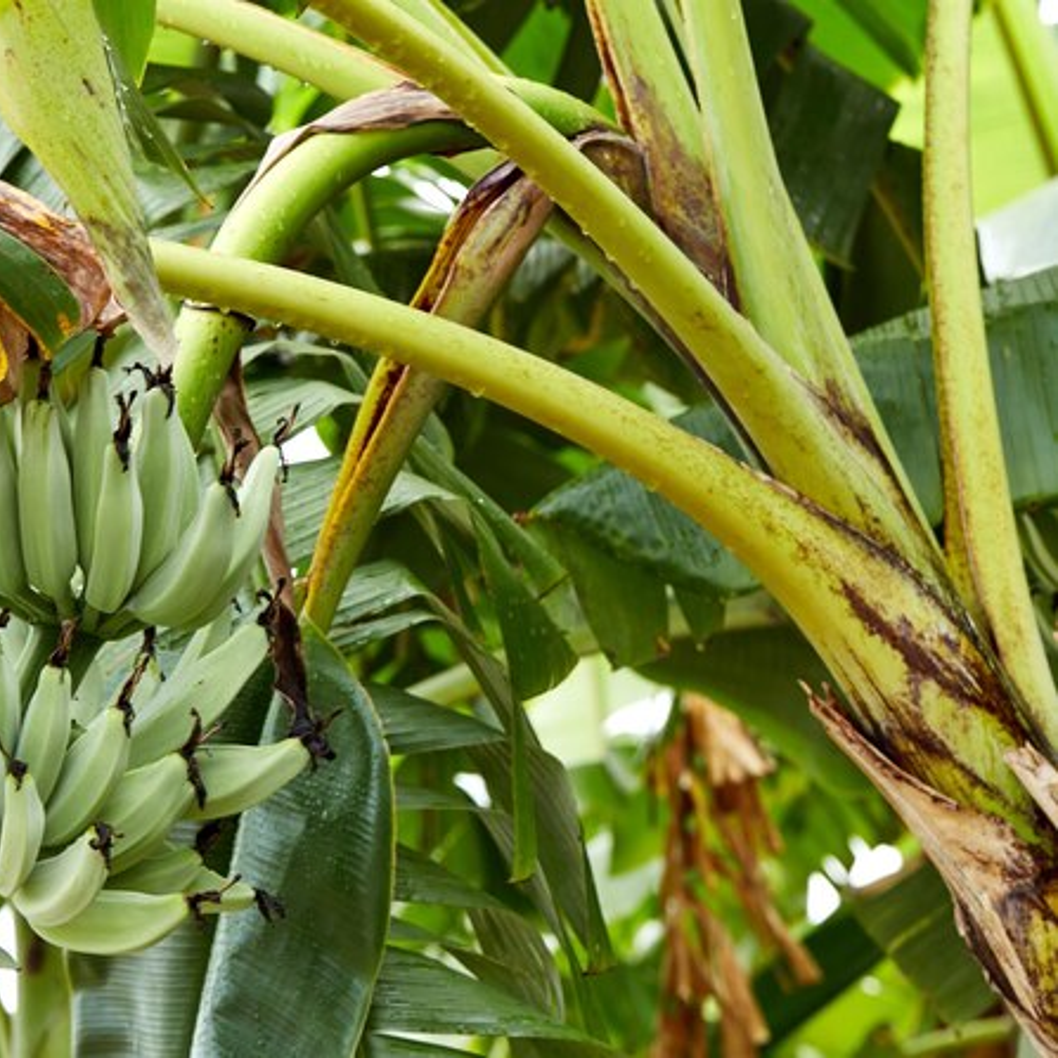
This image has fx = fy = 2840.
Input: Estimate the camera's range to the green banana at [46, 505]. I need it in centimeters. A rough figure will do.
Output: Approximately 179 cm
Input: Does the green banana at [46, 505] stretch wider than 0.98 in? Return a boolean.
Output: True
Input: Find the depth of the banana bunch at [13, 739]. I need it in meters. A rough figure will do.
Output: Approximately 1.76 m
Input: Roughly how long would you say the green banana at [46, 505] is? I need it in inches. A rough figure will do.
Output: Approximately 5 in
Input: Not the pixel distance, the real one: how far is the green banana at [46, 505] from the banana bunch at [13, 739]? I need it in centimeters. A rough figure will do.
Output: Approximately 15 cm
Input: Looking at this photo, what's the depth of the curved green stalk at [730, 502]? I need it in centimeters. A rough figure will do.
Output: Approximately 202 cm
